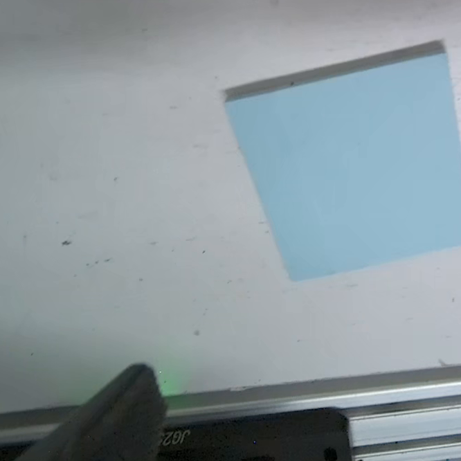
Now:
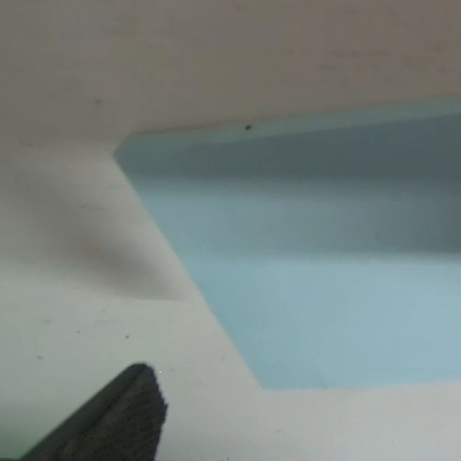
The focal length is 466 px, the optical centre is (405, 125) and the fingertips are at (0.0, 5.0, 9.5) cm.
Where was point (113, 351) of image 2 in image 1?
[191, 267]
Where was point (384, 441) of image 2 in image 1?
[374, 342]
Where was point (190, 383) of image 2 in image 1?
[239, 296]
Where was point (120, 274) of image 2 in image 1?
[208, 197]
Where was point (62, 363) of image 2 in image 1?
[154, 284]
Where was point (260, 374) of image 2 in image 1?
[291, 267]
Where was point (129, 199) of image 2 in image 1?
[224, 137]
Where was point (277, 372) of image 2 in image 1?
[302, 263]
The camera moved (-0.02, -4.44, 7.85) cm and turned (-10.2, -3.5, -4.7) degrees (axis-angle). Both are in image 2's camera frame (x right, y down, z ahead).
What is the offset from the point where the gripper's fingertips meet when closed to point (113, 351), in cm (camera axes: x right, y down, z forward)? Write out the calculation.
In image 1: (191, 267)
Lens distortion: small
Without the rotation = (191, 267) rotated by (10.2, 3.5, 4.7) degrees = (224, 162)
Shift in y = 162 - 351 = -189 px
Pixels from centre = 162 - 125 = 37 px
Depth = (focal length * move down - pixels from centre * move ahead) / shift = (466 * (-4.44) - 37 * 7.85) / (-189) = (-2069.04 - 290.45) / (-189) = -2359.49 / (-189) = 12.5 cm
Right of the camera ~ -7.9 cm
Down from the camera ~ 5.7 cm
From the fingertips = (right, down, depth) - fingertips = (-7.9, 5.7, 12.5) - (0.0, 5.0, 9.5) = (-7.9, 0.7, 3.0) cm
Would closing now pinch that exact spot? no
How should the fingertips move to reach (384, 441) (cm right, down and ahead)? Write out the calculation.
In image 1: (374, 342)
Lens distortion: small
Without the rotation = (374, 342) rotated by (10.2, 3.5, 4.7) degrees = (390, 246)
Shift in y = 246 - 441 = -195 px
Pixels from centre = 246 - 125 = 121 px
Depth = (focal length * move down - pixels from centre * move ahead) / shift = (466 * (-4.44) - 121 * 7.85) / (-195) = (-2069.04 - 949.85) / (-195) = -3018.89 / (-195) = 15.5 cm
Right of the camera ~ -0.7 cm
Down from the camera ~ 9.9 cm
From the fingertips = (right, down, depth) - fingertips = (-0.7, 9.9, 15.5) - (0.0, 5.0, 9.5) = (-0.7, 4.9, 6.0) cm
Would closing now pinch that exact spot? no
